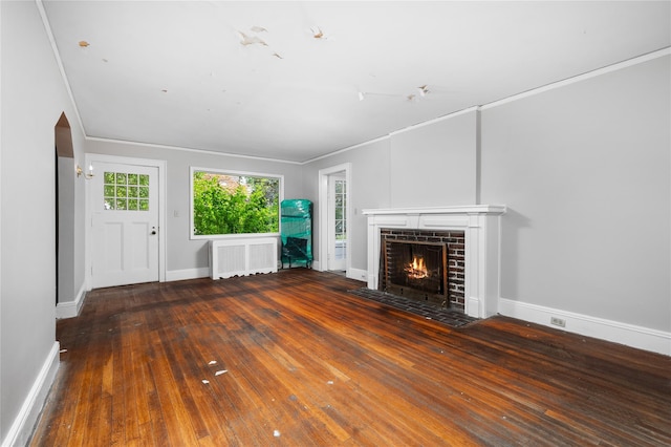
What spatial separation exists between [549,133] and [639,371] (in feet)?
6.96

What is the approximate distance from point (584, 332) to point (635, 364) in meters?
0.56

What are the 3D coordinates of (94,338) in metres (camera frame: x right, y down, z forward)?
(-2.22, 1.06, 2.76)

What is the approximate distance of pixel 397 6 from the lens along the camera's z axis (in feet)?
6.09

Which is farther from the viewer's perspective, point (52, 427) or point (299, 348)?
point (299, 348)

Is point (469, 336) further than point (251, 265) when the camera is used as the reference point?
No

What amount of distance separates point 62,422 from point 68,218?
2.56 metres

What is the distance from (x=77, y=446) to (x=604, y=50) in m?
4.25

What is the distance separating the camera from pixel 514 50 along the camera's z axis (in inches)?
92.7

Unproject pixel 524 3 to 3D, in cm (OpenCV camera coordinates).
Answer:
(116, -135, 185)

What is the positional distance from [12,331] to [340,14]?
2.43 meters

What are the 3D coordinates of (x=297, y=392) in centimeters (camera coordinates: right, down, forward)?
(-24, 106, 187)

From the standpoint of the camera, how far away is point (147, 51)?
7.61 feet

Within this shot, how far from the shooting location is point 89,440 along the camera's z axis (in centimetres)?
147

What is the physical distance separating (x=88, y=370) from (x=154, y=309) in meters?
1.55

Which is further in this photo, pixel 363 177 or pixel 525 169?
pixel 363 177

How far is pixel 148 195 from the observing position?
202 inches

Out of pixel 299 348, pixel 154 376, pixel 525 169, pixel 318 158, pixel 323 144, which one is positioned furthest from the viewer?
pixel 318 158

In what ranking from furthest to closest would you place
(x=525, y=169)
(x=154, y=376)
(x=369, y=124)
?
(x=369, y=124) > (x=525, y=169) > (x=154, y=376)

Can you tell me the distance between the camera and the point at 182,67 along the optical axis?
8.42 ft

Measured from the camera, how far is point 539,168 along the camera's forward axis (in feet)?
10.0

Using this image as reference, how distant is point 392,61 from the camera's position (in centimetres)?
251

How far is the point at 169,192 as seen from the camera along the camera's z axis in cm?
528
